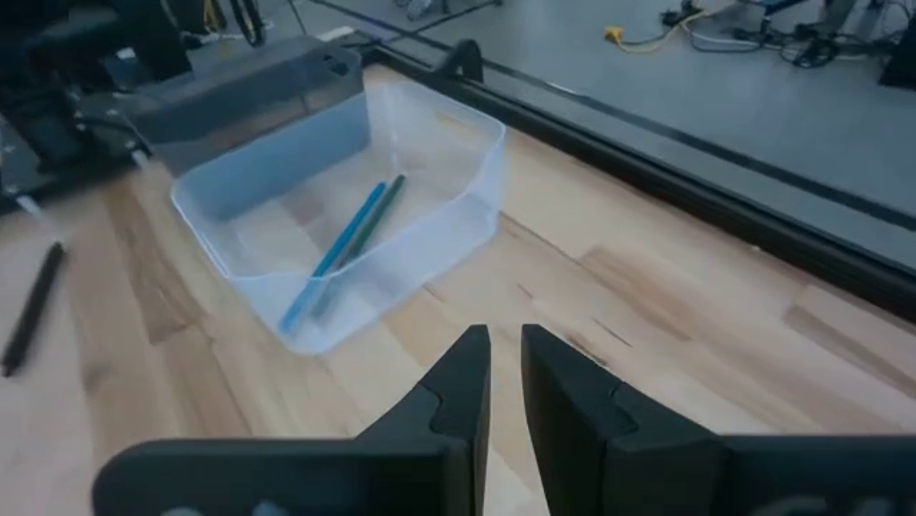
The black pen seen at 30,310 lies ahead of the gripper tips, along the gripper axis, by 21.4 cm.
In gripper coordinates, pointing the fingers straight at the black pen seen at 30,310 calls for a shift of 33.4 cm left and 10.0 cm down.
